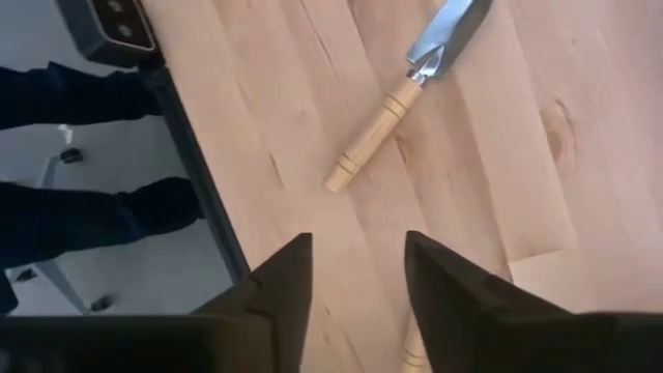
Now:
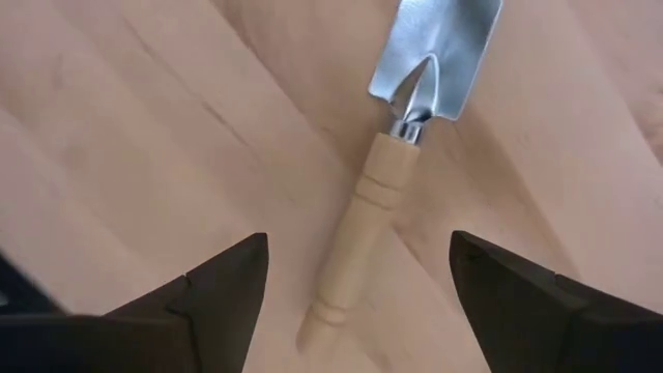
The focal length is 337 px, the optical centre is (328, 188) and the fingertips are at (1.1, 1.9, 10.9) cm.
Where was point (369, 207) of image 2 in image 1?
[387, 111]
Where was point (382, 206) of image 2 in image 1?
[394, 113]
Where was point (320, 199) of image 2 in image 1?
[362, 106]
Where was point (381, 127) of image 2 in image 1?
[406, 74]
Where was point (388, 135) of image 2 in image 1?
[408, 77]
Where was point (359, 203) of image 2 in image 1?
[382, 108]
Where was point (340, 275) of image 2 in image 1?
[360, 143]
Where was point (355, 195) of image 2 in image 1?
[382, 105]
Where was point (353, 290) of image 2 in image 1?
[364, 155]
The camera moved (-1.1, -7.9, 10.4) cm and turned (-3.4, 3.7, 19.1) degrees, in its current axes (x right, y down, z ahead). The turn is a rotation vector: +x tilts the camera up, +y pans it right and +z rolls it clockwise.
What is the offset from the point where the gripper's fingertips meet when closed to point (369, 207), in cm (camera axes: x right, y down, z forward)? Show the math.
In image 1: (387, 111)
Lens distortion: small
Corrected for the turn = (387, 111) rotated by (3.4, -3.7, -19.1) degrees = (334, 79)
Disparity in y = 79 − 207 = -128 px
Pixels from centre = 79 − 188 = -109 px
Depth = (focal length × move down − pixels from centre × move ahead) ÷ disparity = (337 × (-7.9) − (-109) × 10.4) ÷ (-128) = (-2662.3 − (-1133.6)) ÷ (-128) = -1528.7 ÷ (-128) = 11.9 cm
Right of the camera = (x − centre x) × depth ÷ focal length = (369 − 328) × 11.9 ÷ 337 = 1.4 cm
Down from the camera = (y − centre y) × depth ÷ focal length = (207 − 188) × 11.9 ÷ 337 = 0.7 cm
From the fingertips = (right, down, depth) − fingertips = (1.4, 0.7, 11.9) − (1.1, 1.9, 10.9) = (0.3, -1.2, 1.0) cm
Is that point where the fingertips would close? maybe
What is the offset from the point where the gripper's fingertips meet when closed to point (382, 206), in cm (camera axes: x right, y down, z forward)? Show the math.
In image 1: (394, 113)
Lens distortion: small
Corrected for the turn = (394, 113) rotated by (3.4, -3.7, -19.1) degrees = (341, 79)
Disparity in y = 79 − 206 = -127 px
Pixels from centre = 79 − 188 = -109 px
Depth = (focal length × move down − pixels from centre × move ahead) ÷ disparity = (337 × (-7.9) − (-109) × 10.4) ÷ (-127) = (-2662.3 − (-1133.6)) ÷ (-127) = -1528.7 ÷ (-127) = 12.0 cm
Right of the camera = (x − centre x) × depth ÷ focal length = (382 − 328) × 12.0 ÷ 337 = 1.9 cm
Down from the camera = (y − centre y) × depth ÷ focal length = (206 − 188) × 12.0 ÷ 337 = 0.6 cm
From the fingertips = (right, down, depth) − fingertips = (1.9, 0.6, 12.0) − (1.1, 1.9, 10.9) = (0.8, -1.3, 1.1) cm
Is that point where the fingertips would close? maybe
